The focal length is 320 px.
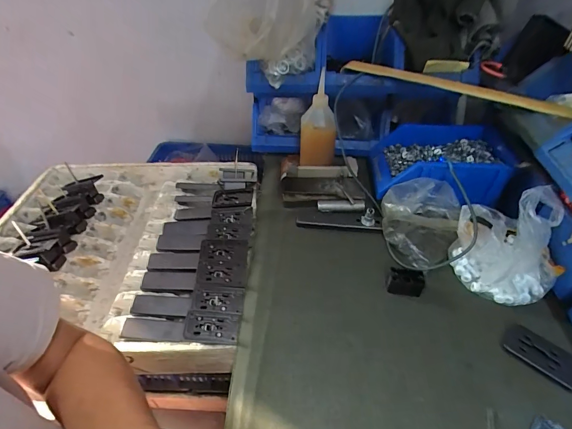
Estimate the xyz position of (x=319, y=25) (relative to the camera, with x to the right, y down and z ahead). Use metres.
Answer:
(0.068, -0.389, 0.666)

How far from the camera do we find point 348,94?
2.244 ft

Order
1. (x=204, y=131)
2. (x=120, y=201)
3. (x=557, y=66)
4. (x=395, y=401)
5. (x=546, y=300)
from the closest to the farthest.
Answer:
(x=395, y=401) < (x=546, y=300) < (x=557, y=66) < (x=120, y=201) < (x=204, y=131)

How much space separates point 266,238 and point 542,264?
451mm

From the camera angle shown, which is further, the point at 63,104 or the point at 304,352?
the point at 63,104

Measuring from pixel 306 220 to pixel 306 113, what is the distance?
22.4 cm

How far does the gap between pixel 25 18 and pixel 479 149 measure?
152.8 cm

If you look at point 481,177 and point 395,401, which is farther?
point 481,177

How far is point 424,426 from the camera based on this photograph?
38.7cm

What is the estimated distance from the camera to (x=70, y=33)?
1.109 m

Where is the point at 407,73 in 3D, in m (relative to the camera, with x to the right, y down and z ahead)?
(0.237, -0.275, 0.632)

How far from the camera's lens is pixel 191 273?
59.4cm

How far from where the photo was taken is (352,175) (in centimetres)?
69.1

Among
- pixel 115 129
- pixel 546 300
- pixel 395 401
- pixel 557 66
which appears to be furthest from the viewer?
pixel 115 129

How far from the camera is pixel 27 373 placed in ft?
1.101

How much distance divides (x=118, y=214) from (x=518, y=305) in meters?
0.799

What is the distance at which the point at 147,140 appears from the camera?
1334 mm

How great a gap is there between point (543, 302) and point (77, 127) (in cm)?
167.5

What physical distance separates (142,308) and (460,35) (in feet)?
2.680

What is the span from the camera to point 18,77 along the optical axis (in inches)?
51.78

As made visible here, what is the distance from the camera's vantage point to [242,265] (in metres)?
0.580

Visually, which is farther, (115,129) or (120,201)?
(115,129)

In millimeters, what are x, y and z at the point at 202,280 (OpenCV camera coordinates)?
(-140, 111, 547)
